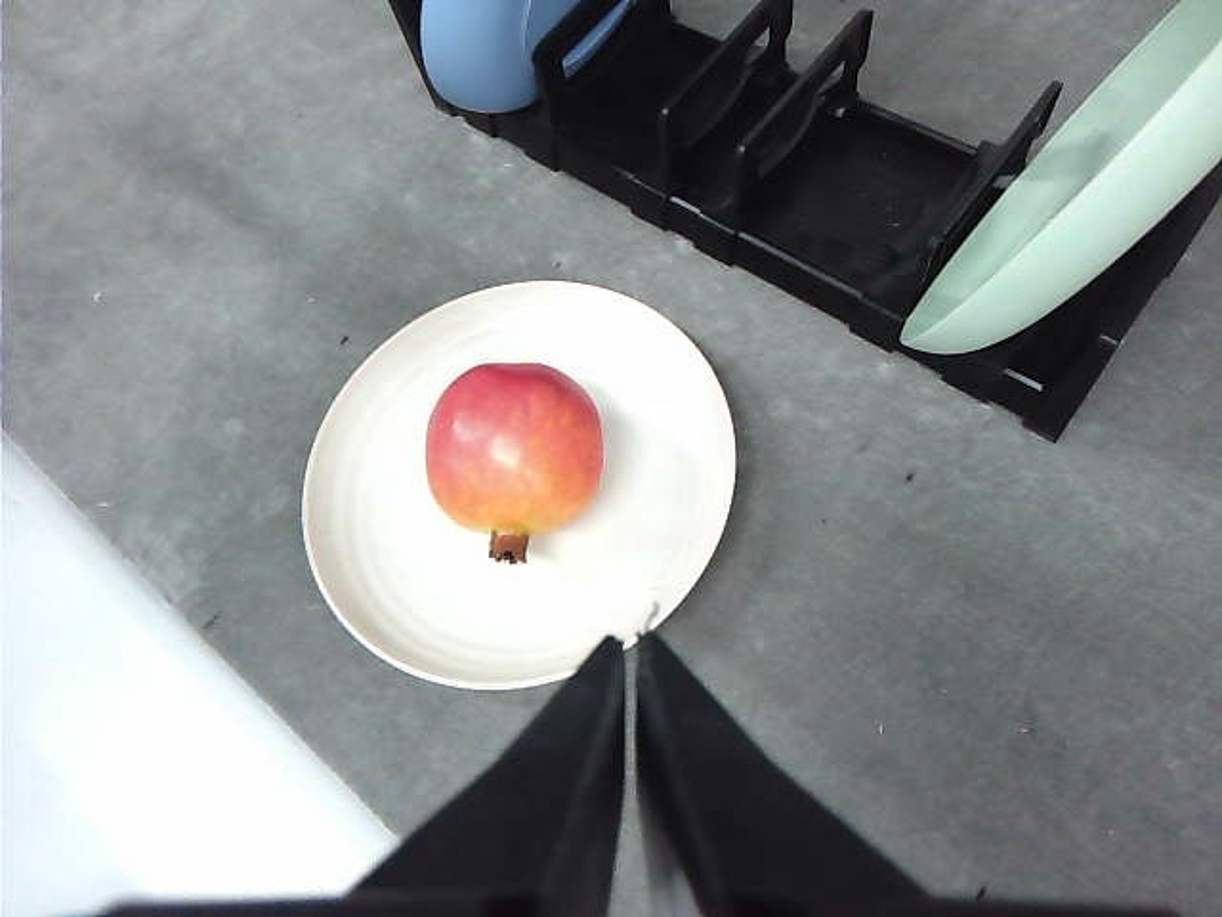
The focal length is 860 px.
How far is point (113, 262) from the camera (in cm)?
52.3
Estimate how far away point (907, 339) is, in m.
0.346
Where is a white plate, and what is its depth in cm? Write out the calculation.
Location: (409, 581)
Edges: (320, 588), (714, 378)
Span in pixels = √((714 - 320)² + (588 - 378)²) = 446 px
Physical span ≈ 20.1 cm
Depth = focal length × physical span / span in pixels = 860 × 20.1 / 446 = 38.8 cm
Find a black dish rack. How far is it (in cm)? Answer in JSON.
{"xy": [808, 186], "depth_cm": 46.0}
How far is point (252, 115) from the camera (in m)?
0.561
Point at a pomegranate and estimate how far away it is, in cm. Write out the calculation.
Location: (516, 430)
Edges: (449, 385), (577, 513)
Span in pixels = √((577 - 449)² + (513 - 385)²) = 181 px
Physical span ≈ 7.9 cm
Depth = focal length × physical span / span in pixels = 860 × 7.9 / 181 = 37.5 cm
